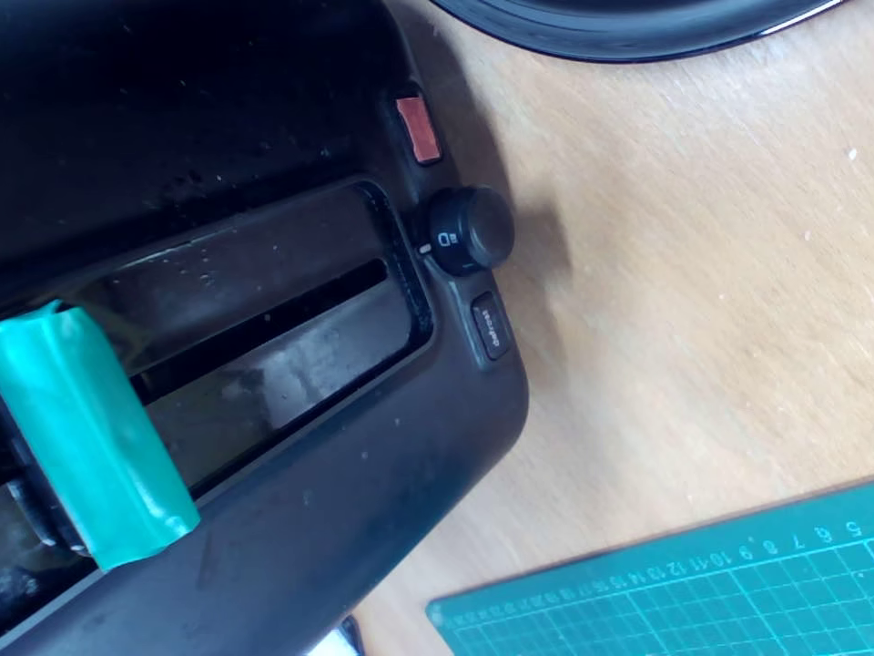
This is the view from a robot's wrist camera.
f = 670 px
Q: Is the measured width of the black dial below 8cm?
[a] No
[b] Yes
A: b
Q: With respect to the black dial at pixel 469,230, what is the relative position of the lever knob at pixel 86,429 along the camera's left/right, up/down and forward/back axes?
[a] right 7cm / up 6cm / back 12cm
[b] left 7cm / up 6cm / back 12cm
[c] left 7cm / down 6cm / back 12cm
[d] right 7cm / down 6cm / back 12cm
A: c
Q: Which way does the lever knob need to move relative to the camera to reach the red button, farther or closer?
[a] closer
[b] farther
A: b
